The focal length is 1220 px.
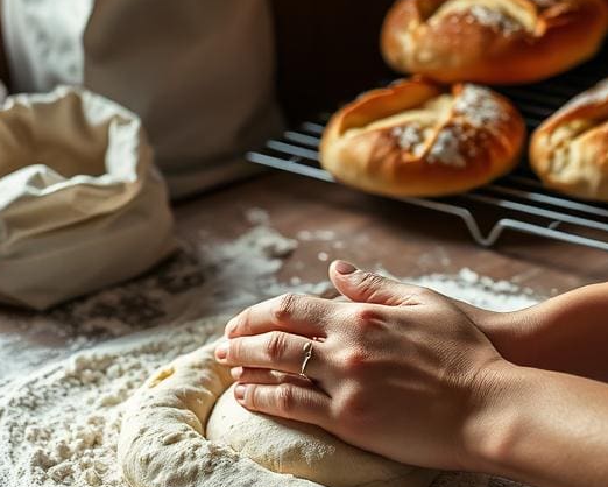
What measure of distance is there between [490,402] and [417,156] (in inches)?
20.4

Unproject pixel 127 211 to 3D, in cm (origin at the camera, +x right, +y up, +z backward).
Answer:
(-19, 3, -131)

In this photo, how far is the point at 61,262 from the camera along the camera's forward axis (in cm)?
127

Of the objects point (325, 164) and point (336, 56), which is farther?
point (336, 56)

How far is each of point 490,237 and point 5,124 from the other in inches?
21.8

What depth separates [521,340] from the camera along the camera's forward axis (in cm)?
99

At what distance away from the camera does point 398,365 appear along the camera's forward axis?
0.92 metres

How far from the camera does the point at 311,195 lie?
4.95 feet

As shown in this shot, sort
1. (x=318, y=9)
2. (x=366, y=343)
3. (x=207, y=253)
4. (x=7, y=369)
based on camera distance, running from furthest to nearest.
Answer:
1. (x=318, y=9)
2. (x=207, y=253)
3. (x=7, y=369)
4. (x=366, y=343)

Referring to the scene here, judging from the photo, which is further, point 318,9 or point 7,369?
point 318,9

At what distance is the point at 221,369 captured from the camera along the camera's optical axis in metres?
1.07

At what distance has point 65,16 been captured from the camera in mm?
1451

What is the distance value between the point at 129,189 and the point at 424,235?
1.11 ft

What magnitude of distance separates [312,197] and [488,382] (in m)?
0.64

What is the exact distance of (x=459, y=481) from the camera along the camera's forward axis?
3.15ft

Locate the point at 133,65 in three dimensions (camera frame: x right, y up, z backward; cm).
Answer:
(-20, 21, -147)

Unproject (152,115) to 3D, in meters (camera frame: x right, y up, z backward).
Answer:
(-0.19, 0.16, -1.50)

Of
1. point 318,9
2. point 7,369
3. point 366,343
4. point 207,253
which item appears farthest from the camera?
point 318,9

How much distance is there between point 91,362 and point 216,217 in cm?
36

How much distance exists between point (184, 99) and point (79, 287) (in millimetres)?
327

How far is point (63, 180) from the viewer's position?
131 centimetres

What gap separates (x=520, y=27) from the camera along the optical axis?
1513 mm

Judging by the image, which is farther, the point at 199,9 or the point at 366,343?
the point at 199,9
